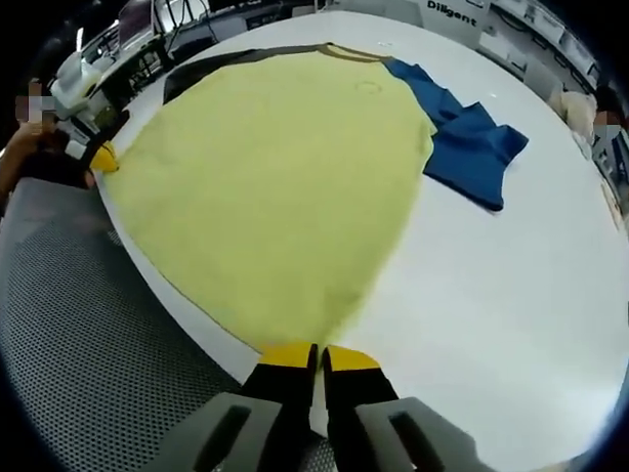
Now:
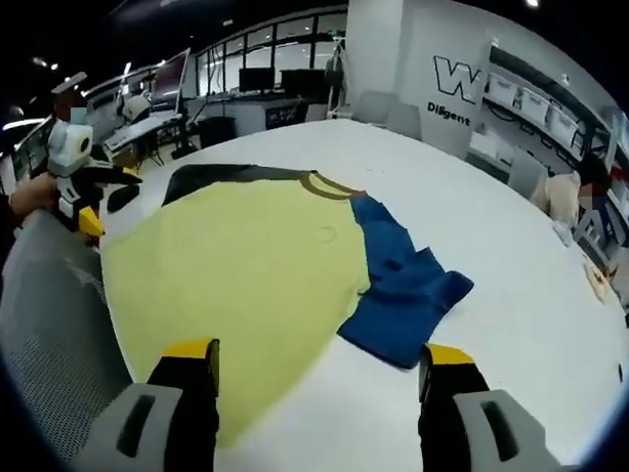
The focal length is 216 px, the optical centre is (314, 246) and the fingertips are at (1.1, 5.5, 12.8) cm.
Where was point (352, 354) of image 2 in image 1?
[445, 194]
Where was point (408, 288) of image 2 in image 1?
[472, 134]
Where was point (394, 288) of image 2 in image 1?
[460, 132]
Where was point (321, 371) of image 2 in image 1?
[421, 209]
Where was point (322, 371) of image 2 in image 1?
[422, 209]
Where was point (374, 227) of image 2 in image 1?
[416, 83]
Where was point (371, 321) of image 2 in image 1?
[450, 162]
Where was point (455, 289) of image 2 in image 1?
[512, 142]
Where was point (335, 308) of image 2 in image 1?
[414, 145]
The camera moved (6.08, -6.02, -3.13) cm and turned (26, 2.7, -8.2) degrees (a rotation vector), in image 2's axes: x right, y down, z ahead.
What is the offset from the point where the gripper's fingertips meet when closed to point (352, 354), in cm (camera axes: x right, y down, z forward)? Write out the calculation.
Same point in image 1: (445, 194)
Lens distortion: too large to triangulate
Depth ≈ 18.6 cm
Right of the camera ≈ 3.7 cm
Down from the camera ≈ 10.4 cm
From the fingertips = (right, down, depth) − fingertips = (3.7, 10.4, 18.6) − (1.1, 5.5, 12.8) = (2.6, 4.9, 5.8) cm
Is that point where the fingertips would close? no
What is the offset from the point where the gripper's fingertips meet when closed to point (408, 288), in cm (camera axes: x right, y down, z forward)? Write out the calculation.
Same point in image 1: (472, 134)
Lens distortion: too large to triangulate
Depth ≈ 23.5 cm
Right of the camera ≈ 11.1 cm
Down from the camera ≈ 4.9 cm
From the fingertips = (right, down, depth) − fingertips = (11.1, 4.9, 23.5) − (1.1, 5.5, 12.8) = (10.0, -0.6, 10.7) cm
Is that point where the fingertips would close? no
